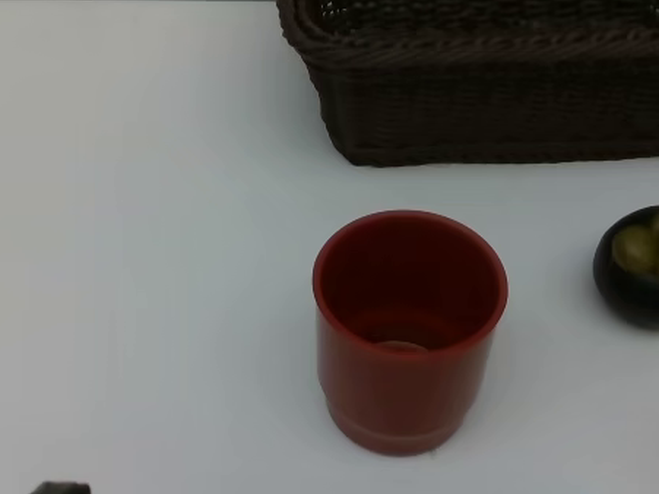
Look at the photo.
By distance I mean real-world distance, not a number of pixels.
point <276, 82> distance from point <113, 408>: 26 cm
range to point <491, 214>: 51 cm
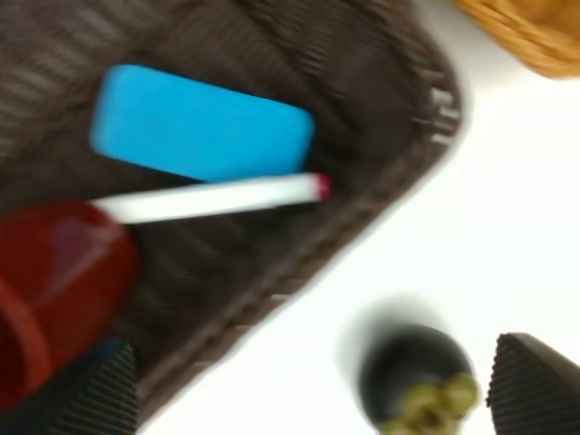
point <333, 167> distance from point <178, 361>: 13 cm
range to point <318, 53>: 28 cm
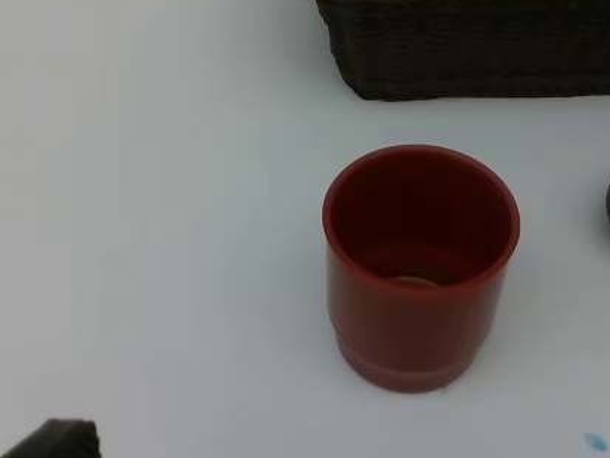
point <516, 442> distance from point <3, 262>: 26 cm
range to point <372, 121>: 52 cm
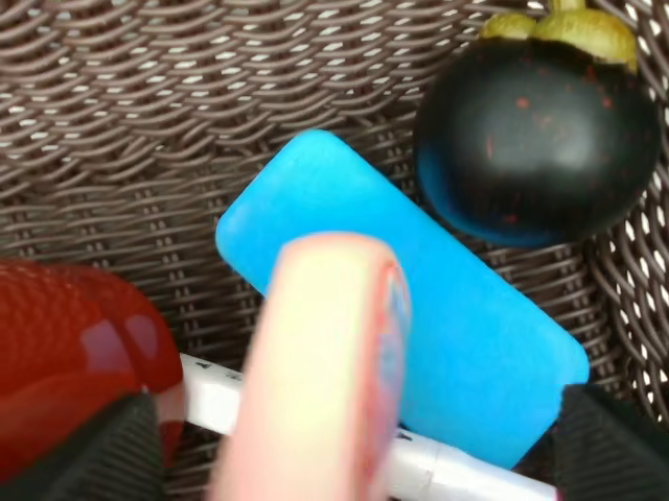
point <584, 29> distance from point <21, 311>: 14 cm
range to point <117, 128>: 20 cm
